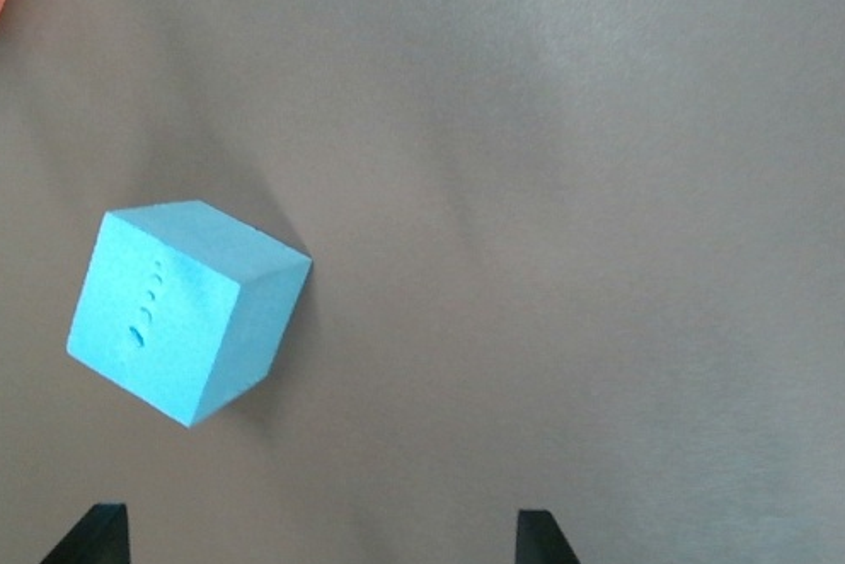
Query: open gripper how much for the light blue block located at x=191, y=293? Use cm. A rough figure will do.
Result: About 8 cm, judging by the image.
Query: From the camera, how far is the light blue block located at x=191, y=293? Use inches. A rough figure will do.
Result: That's 9 in.
